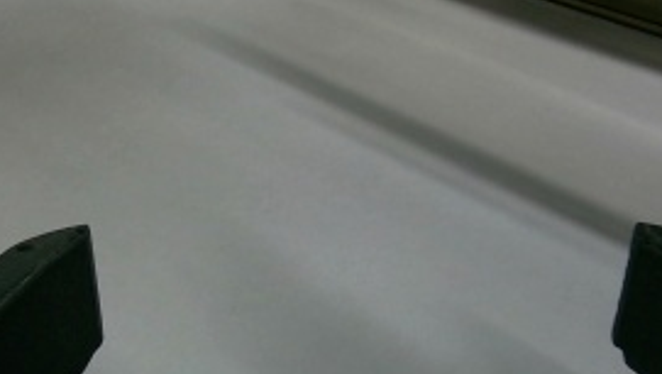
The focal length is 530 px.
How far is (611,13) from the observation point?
0.186m

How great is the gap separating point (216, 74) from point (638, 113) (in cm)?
13.6

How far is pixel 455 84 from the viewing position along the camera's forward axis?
0.176m

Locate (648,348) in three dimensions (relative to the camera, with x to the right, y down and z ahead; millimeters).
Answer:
(45, 23, 76)

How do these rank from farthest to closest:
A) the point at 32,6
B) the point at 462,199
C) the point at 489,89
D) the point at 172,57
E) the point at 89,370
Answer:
the point at 32,6 > the point at 172,57 > the point at 489,89 > the point at 462,199 > the point at 89,370

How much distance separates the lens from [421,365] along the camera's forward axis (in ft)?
0.401

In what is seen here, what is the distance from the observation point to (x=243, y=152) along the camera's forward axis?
165mm

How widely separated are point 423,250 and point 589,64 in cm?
9.0

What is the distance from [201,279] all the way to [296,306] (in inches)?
1.07

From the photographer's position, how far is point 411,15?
0.654 feet

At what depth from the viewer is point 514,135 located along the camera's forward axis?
6.37 inches

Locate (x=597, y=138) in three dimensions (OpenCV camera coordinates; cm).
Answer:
(7.8, -1.4, 15.9)

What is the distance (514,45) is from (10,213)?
173 millimetres

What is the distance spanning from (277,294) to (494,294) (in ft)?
0.178

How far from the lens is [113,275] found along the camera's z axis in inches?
5.61

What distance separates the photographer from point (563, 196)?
0.147 m

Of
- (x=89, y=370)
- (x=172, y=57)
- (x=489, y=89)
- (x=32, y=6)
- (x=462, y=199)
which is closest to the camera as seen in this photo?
(x=89, y=370)

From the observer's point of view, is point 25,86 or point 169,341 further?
point 25,86

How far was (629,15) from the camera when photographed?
18.4cm

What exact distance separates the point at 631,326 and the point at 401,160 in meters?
0.088

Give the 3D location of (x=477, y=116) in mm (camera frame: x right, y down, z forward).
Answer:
(45, -22, 167)

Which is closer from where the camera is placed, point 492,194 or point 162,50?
point 492,194

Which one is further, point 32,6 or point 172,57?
point 32,6
